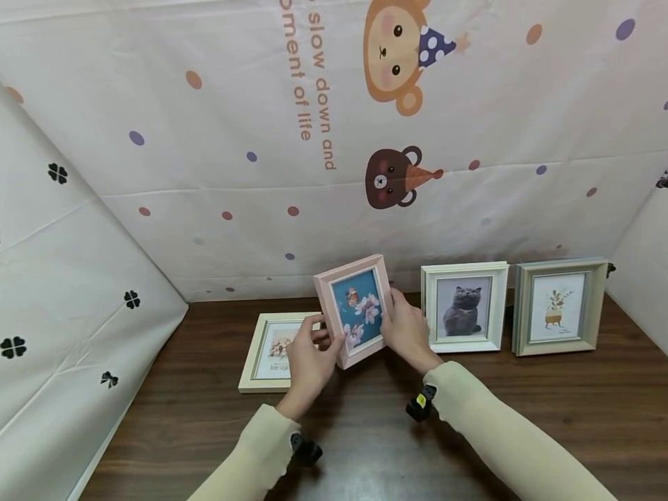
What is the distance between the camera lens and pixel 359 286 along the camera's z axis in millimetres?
590

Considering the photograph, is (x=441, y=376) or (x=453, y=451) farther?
(x=453, y=451)

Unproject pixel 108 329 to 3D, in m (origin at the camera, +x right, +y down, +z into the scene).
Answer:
(-0.400, 0.156, 0.577)

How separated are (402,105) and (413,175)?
0.122 m

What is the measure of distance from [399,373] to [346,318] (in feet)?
0.513

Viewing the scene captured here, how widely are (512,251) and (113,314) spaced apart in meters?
0.781

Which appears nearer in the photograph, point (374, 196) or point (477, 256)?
point (374, 196)

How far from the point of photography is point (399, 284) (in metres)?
0.734

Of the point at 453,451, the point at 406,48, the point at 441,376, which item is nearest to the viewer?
the point at 406,48

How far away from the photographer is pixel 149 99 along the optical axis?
420 millimetres

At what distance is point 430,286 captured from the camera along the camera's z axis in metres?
0.585

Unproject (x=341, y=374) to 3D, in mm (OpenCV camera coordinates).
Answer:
(14, 262, 614)

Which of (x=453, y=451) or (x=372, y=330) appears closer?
(x=453, y=451)

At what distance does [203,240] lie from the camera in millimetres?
630

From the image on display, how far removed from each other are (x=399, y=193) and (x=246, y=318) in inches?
19.28

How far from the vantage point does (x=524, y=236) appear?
63.2cm

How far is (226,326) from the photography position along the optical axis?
752mm

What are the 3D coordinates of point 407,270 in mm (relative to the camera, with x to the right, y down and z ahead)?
(162, 48, 708)

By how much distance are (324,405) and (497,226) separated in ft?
1.593

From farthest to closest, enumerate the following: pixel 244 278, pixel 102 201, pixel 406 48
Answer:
pixel 244 278, pixel 102 201, pixel 406 48

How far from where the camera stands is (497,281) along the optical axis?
0.576 meters

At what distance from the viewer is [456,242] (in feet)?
2.056

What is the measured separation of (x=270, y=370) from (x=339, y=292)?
0.231 meters
